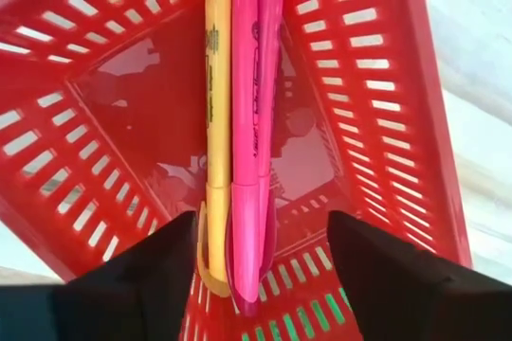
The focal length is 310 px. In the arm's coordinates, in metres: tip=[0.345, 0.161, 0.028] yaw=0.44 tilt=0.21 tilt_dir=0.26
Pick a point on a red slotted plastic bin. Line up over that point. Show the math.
Red slotted plastic bin: pixel (102, 161)
Where the gripper would land: (252, 201)
Gap right in the picture ≈ -0.058 m
Gap up in the picture ≈ 0.018 m
Picture right, in the arm's axes = (cos(yaw), sin(yaw)) = (cos(0.44), sin(0.44)) = (0.905, 0.426)
Picture up, in the arm's axes = (-sin(yaw), cos(yaw)) = (-0.426, 0.905)
Move = gap right × picture right + gap up × picture up = -0.058 × (0.905, 0.426) + 0.018 × (-0.426, 0.905) = (-0.060, -0.008) m
Target = tip + move = (0.345, 0.161) + (-0.060, -0.008) = (0.285, 0.153) m
Length of the move = √((-0.060)² + (-0.008)²) = 0.061 m
Lined up before the move (within 0.02 m)? 0.061 ≥ 0.02, so no
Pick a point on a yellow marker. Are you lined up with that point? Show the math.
Yellow marker: pixel (217, 123)
Where the gripper would land: (252, 201)
Gap right in the picture ≈ -0.012 m
Gap up in the picture ≈ 0.032 m
Picture right, in the arm's axes = (cos(yaw), sin(yaw)) = (cos(0.44), sin(0.44)) = (0.905, 0.426)
Picture up, in the arm's axes = (-sin(yaw), cos(yaw)) = (-0.426, 0.905)
Move = gap right × picture right + gap up × picture up = -0.012 × (0.905, 0.426) + 0.032 × (-0.426, 0.905) = (-0.024, 0.024) m
Target = tip + move = (0.345, 0.161) + (-0.024, 0.024) = (0.321, 0.185) m
Length of the move = √((-0.024)² + 0.024²) = 0.034 m
Lined up (within 0.02 m)? 0.034 ≥ 0.02, so no
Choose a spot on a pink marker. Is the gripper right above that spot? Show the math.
Pink marker: pixel (249, 142)
Where the gripper would land: (252, 201)
Gap right in the picture ≈ -0.001 m
Gap up in the picture ≈ 0.025 m
Picture right, in the arm's axes = (cos(yaw), sin(yaw)) = (cos(0.44), sin(0.44)) = (0.905, 0.426)
Picture up, in the arm's axes = (-sin(yaw), cos(yaw)) = (-0.426, 0.905)
Move = gap right × picture right + gap up × picture up = -0.001 × (0.905, 0.426) + 0.025 × (-0.426, 0.905) = (-0.012, 0.022) m
Target = tip + move = (0.345, 0.161) + (-0.012, 0.022) = (0.333, 0.183) m
Length of the move = √((-0.012)² + 0.022²) = 0.025 m
Lined up (within 0.02 m)? 0.025 ≥ 0.02, so no
